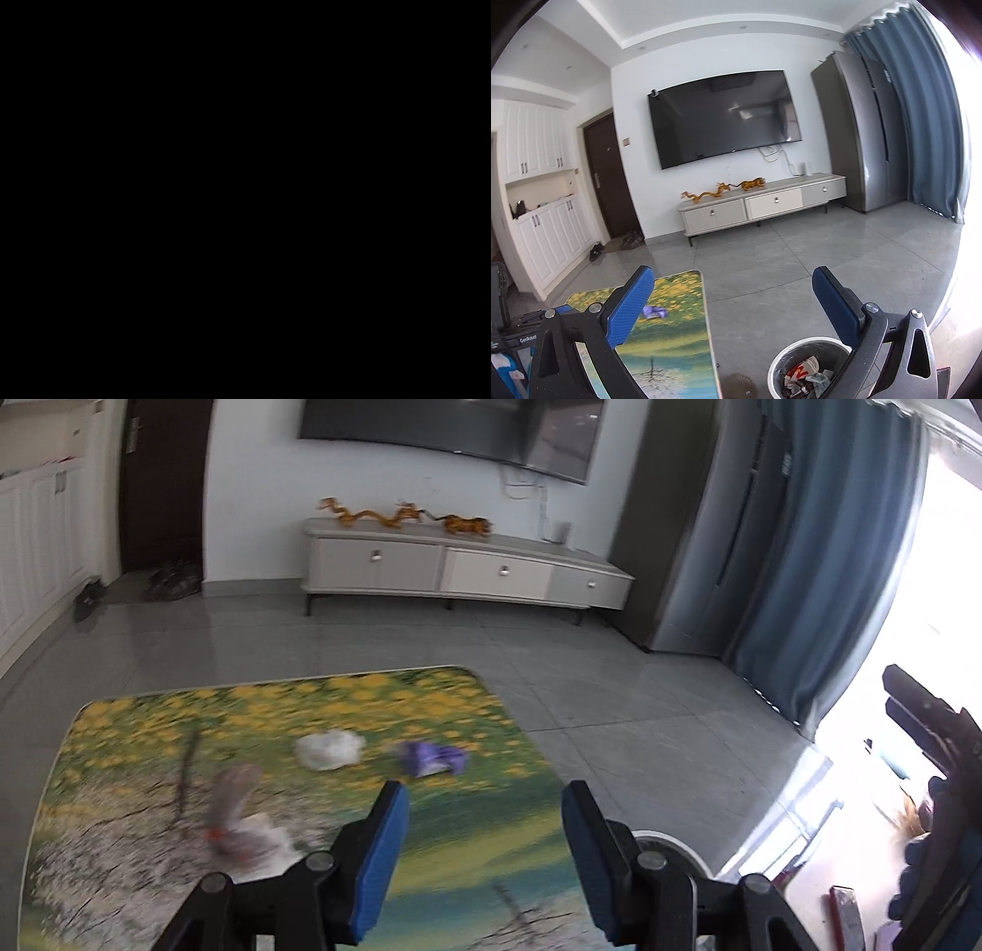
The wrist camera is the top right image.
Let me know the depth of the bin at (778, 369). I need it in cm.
About 39 centimetres
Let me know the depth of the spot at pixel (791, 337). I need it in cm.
About 69 centimetres
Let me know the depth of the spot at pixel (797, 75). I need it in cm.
About 172 centimetres
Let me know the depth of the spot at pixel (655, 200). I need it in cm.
About 201 centimetres
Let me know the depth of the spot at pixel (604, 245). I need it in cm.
About 246 centimetres
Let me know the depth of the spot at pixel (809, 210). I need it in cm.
About 209 centimetres
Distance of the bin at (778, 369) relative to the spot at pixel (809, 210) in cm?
About 192 centimetres
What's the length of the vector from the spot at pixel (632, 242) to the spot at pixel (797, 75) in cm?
About 289 centimetres
